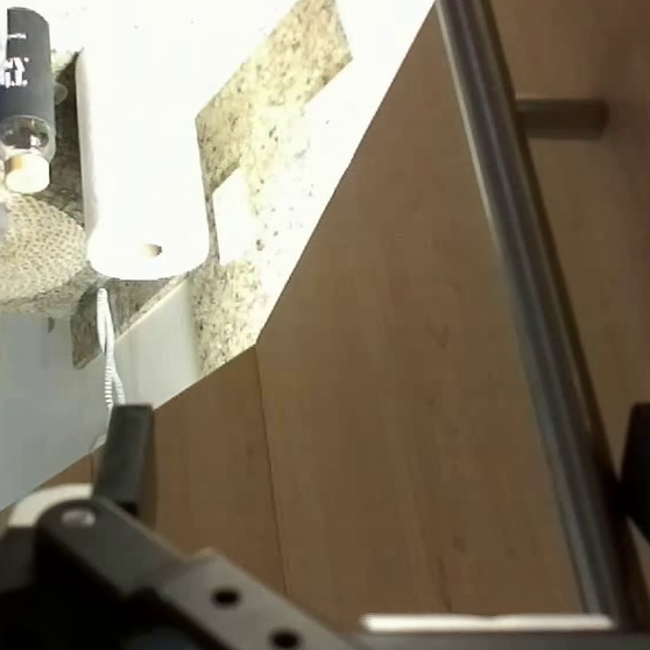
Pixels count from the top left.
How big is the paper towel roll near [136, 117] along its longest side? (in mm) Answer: 313 mm.
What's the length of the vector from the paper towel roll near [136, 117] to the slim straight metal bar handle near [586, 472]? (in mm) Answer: 1008 mm.
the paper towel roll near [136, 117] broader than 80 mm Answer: Yes.
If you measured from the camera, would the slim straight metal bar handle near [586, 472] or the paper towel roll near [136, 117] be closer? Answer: The slim straight metal bar handle.
